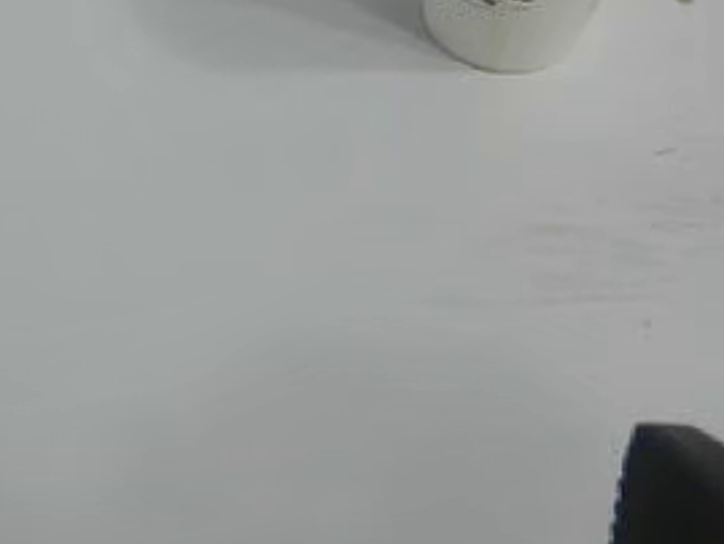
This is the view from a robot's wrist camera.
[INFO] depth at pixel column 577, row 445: 417 mm
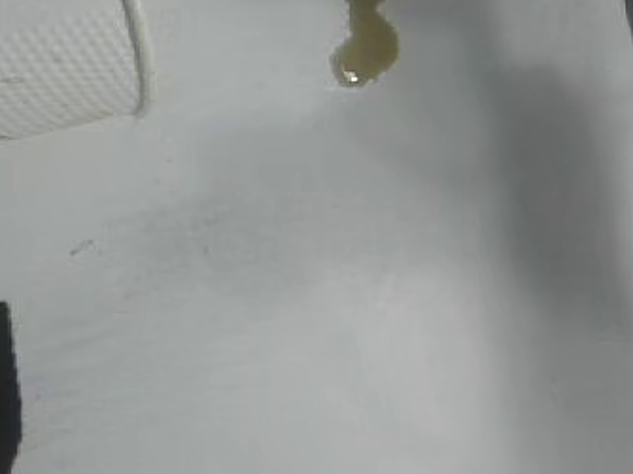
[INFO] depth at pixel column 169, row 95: 355 mm
